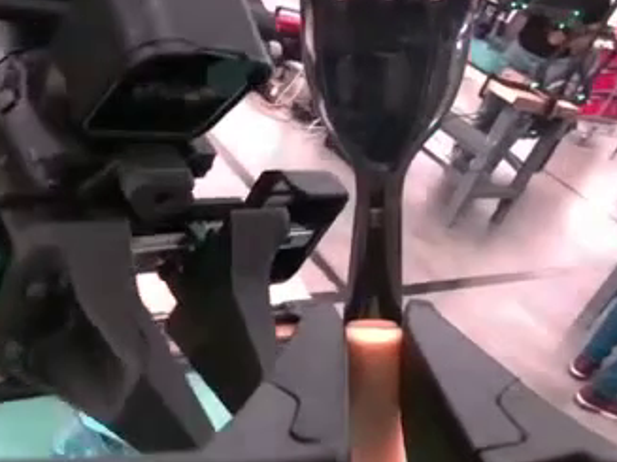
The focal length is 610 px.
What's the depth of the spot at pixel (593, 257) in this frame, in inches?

151.7

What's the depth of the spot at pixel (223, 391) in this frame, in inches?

7.8

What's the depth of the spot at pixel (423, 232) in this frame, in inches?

127.7

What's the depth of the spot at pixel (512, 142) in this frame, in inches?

132.5

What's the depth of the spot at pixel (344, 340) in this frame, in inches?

3.6

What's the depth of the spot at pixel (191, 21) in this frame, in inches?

6.4

